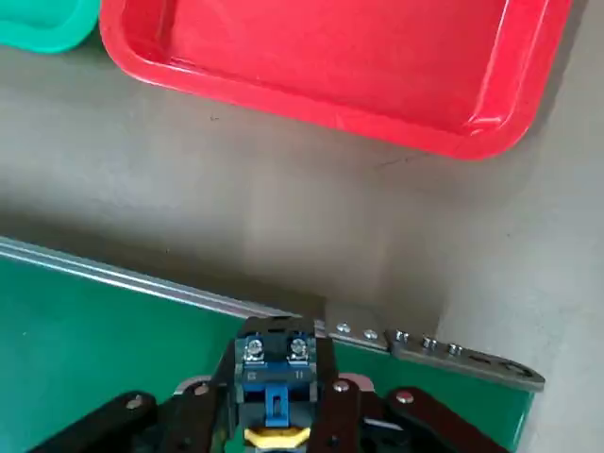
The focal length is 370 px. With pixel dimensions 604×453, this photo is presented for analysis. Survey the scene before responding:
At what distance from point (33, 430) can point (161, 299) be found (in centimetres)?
10.6

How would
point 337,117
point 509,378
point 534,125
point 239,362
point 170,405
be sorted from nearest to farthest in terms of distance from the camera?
point 170,405 → point 239,362 → point 509,378 → point 337,117 → point 534,125

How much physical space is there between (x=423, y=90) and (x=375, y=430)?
0.680 feet

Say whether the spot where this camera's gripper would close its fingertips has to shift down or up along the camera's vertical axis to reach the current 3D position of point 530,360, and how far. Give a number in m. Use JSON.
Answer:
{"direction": "down", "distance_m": 0.036}

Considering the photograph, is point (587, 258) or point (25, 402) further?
point (587, 258)

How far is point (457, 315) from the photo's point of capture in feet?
0.82

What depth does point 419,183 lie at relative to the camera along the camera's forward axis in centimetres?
24.3

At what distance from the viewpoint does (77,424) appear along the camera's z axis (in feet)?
0.31

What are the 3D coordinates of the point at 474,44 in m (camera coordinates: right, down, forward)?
(0.109, -0.117, 0.231)

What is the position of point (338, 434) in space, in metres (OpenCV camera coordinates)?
(0.008, 0.046, 0.080)

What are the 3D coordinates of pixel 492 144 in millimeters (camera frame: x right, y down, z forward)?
(109, -48, 209)

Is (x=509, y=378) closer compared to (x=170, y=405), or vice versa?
(x=170, y=405)

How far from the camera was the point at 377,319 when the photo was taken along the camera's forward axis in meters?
0.24

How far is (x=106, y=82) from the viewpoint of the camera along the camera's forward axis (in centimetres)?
24.9

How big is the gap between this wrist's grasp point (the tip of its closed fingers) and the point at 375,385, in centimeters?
5.9

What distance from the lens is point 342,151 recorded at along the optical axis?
0.24m

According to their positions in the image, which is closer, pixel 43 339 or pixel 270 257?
pixel 43 339

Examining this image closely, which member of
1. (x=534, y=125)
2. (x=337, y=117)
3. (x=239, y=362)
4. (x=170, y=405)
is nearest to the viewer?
(x=170, y=405)

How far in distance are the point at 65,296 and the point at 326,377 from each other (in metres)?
0.15

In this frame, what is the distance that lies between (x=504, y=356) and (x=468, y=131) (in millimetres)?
154

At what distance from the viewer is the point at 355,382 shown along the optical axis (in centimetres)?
11.2

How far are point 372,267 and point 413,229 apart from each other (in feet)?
0.12

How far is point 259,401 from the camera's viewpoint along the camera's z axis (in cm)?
12.6

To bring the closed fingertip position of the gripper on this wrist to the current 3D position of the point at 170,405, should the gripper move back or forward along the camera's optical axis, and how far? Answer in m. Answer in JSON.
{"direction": "back", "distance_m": 0.050}

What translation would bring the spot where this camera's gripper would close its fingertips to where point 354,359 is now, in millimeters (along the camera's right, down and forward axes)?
(34, 12, 29)

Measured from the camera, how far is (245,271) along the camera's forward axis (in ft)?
0.83

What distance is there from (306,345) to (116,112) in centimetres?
21.4
